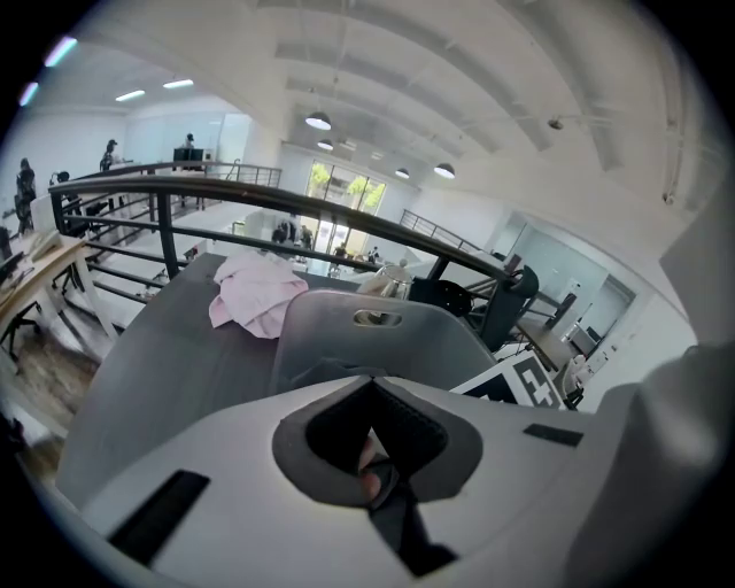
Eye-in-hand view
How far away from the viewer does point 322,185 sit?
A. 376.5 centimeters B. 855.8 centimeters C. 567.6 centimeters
C
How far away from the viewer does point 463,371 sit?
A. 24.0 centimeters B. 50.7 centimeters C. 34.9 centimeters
A
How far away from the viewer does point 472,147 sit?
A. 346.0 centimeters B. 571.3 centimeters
A
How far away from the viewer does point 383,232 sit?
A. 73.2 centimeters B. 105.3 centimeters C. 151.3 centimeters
A
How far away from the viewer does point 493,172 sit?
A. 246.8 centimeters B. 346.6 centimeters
B
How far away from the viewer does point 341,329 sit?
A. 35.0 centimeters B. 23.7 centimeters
B
